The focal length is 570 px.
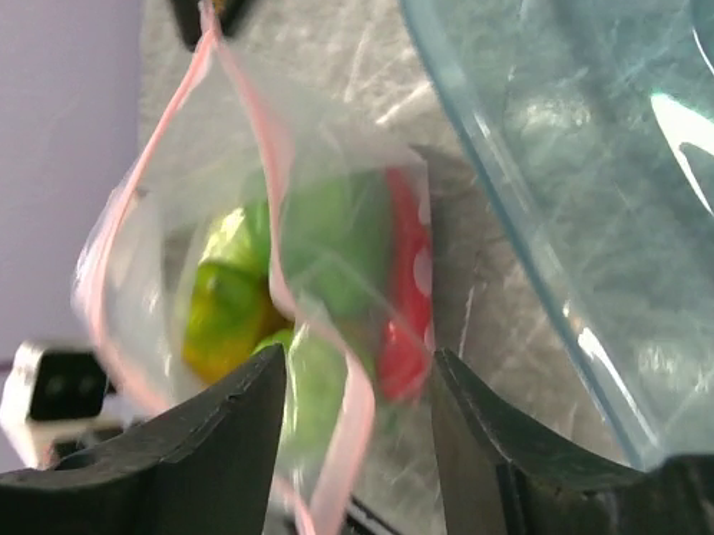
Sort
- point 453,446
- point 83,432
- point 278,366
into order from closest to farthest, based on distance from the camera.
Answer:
point 453,446 < point 278,366 < point 83,432

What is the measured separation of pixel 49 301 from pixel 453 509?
27.63 inches

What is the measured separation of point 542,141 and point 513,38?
5.9cm

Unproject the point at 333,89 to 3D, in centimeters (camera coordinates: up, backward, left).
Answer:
(12.8, -41.4, 1.7)

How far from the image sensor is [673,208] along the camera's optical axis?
248 mm

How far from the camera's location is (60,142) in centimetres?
65.5

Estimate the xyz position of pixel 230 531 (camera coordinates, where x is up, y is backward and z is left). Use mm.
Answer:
(-46, -97, 22)

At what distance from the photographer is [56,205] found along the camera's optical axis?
667 millimetres

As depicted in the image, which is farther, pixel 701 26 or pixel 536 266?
pixel 536 266

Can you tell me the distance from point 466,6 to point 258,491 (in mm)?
296

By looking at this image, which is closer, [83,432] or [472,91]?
[83,432]

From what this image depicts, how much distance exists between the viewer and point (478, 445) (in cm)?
8.1

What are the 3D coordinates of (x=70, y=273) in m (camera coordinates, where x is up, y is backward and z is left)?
(-0.008, -0.695, 0.349)

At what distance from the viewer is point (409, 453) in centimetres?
38.1

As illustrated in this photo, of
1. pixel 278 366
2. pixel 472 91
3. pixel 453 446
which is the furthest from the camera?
pixel 472 91

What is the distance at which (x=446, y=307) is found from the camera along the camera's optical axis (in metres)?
0.348

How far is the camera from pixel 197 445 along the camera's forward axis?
82mm

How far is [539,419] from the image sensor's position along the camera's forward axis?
0.997 ft

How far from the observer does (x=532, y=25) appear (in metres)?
0.294

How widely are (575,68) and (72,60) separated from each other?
0.576 meters

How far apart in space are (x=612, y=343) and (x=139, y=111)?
0.600 m

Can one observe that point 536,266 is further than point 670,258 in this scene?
Yes
